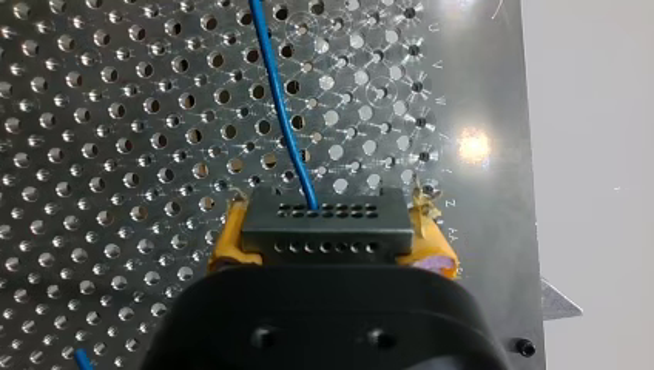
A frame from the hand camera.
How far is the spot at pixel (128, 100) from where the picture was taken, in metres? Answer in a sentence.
Looking through the camera, the spot at pixel (128, 100) is about 0.270 m away.
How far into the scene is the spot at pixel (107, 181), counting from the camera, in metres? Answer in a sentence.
In camera coordinates, the spot at pixel (107, 181) has a depth of 0.277 m.
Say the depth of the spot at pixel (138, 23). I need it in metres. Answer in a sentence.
Along the camera's viewing axis, the spot at pixel (138, 23) is 0.263 m out.
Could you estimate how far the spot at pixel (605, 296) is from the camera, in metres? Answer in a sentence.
The spot at pixel (605, 296) is at a depth of 0.309 m.
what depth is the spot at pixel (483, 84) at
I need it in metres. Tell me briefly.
The depth of the spot at pixel (483, 84) is 0.277 m.
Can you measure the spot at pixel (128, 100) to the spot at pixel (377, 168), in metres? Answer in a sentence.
Measured point to point, the spot at pixel (128, 100) and the spot at pixel (377, 168) are 0.151 m apart.
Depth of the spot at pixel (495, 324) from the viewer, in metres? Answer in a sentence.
By my estimate, the spot at pixel (495, 324) is 0.301 m from the camera.
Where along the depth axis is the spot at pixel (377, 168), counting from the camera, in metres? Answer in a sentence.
The camera sees the spot at pixel (377, 168) at a depth of 0.285 m.
